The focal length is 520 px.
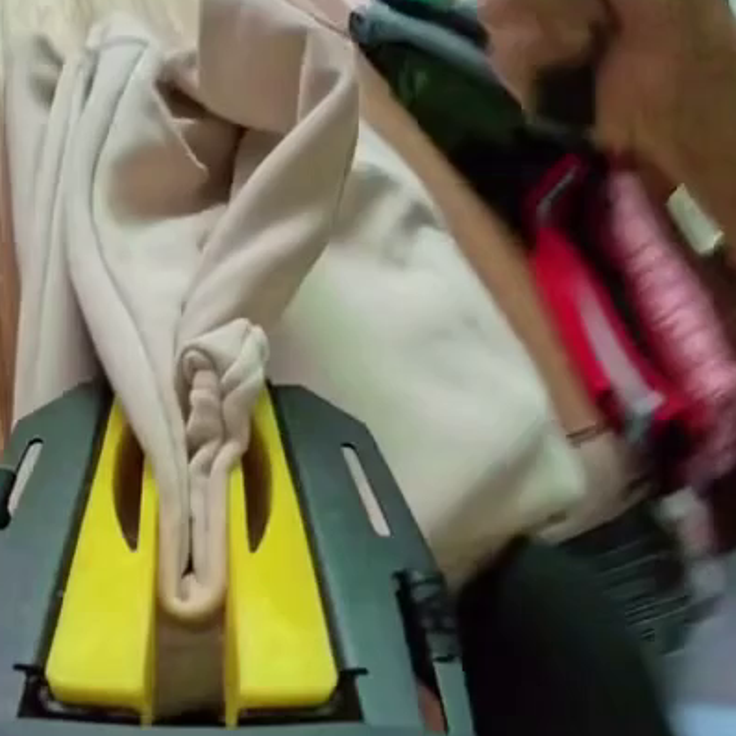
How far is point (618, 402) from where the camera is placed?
0.963 meters

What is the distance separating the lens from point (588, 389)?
956 millimetres

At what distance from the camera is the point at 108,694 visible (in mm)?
53

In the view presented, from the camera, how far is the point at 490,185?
1.214m

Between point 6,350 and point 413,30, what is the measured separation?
1062 mm

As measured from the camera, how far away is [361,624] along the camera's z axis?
0.236ft

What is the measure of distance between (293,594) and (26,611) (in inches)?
1.54

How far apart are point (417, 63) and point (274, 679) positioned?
1.154 meters

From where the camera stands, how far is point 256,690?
6.0cm

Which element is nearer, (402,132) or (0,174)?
(0,174)

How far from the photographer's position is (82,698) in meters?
0.052

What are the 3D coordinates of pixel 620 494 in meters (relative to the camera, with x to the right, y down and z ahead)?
(0.585, 0.270, 1.139)

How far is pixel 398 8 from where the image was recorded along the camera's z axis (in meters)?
1.010

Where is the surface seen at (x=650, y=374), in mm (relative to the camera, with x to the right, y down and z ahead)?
(562, 10, 993)

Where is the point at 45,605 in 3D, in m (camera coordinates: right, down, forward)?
(-0.043, 0.034, 0.058)

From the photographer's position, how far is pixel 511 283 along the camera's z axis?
3.058ft

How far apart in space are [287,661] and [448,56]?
1.150m

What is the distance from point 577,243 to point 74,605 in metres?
1.331
